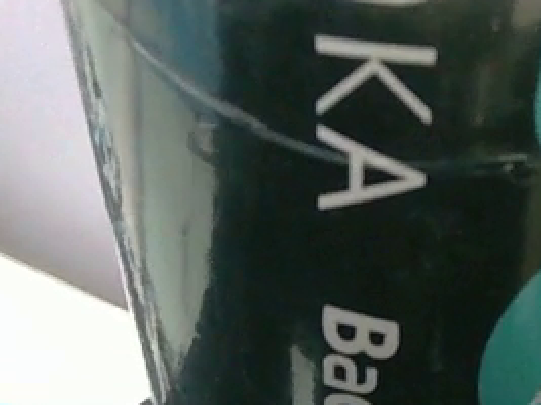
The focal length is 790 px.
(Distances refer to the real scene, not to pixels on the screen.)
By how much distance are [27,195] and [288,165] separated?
0.755m

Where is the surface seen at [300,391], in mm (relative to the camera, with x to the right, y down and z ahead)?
(3, 19, 77)

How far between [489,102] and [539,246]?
0.046 ft

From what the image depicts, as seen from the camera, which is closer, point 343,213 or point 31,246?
point 343,213

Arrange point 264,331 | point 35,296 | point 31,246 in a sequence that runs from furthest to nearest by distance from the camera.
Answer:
point 31,246 > point 35,296 > point 264,331

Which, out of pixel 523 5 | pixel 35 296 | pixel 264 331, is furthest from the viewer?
pixel 35 296

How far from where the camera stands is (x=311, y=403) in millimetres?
77

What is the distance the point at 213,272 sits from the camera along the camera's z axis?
0.074 m

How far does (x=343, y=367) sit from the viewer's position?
0.073 meters

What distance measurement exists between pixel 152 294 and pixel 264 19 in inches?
1.38

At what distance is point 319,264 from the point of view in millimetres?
69

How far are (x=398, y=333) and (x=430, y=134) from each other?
0.019 m

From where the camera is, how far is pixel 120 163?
0.077 m

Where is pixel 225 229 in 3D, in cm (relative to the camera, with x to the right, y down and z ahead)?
(-0.4, 0.3, 7.1)

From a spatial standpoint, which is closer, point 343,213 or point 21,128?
point 343,213

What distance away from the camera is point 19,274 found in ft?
2.365

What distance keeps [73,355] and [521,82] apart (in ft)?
2.139

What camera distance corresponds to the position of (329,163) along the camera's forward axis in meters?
0.064

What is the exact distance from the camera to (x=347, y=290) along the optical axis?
0.227 feet

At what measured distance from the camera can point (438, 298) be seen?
6.7cm

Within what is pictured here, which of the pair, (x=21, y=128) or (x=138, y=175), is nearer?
(x=138, y=175)

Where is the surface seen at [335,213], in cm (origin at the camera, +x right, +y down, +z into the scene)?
(0.5, 0.1, 6.6)
